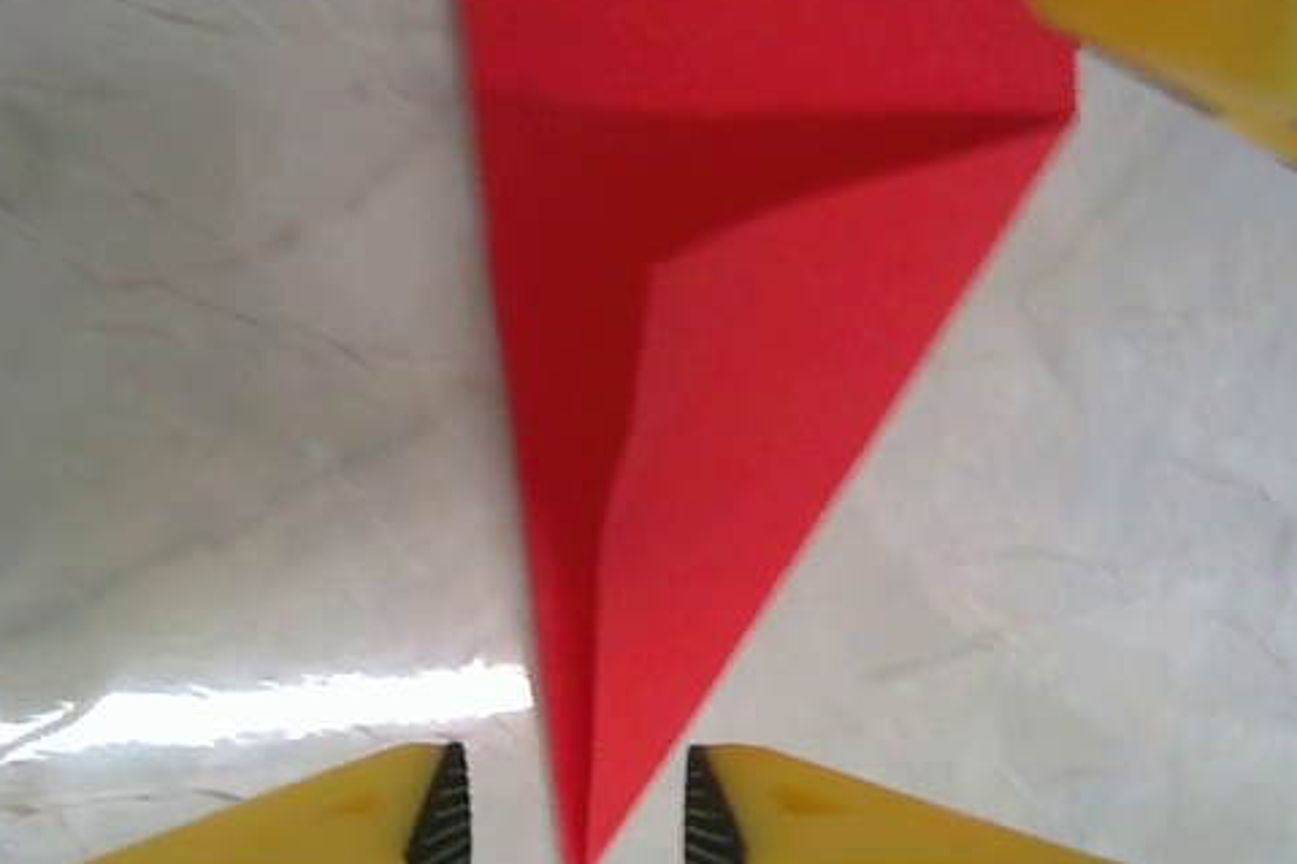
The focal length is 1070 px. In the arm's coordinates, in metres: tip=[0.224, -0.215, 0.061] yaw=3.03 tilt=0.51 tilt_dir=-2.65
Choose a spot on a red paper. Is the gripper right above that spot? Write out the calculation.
Red paper: pixel (773, 93)
Spot straight below the gripper: (418, 619)
Error right in the image ≈ 0.050 m
Error up in the image ≈ 0.066 m
Image right, in the arm's axes = (cos(yaw), sin(yaw)) = (cos(3.03), sin(3.03)) = (-0.994, 0.111)
Image up, in the arm's axes = (-sin(yaw), cos(yaw)) = (-0.111, -0.994)
Move = error right * image right + error up * image up = 0.050 * (-0.994, 0.111) + 0.066 * (-0.111, -0.994) = (-0.057, -0.060) m
Goal = tip + move = (0.224, -0.215) + (-0.057, -0.060) = (0.167, -0.275) m
Distance to move = sqrt((-0.057)^2 + (-0.060)^2) = 0.083 m
Lined up (within 0.02 m)? 0.083 >= 0.02, so no
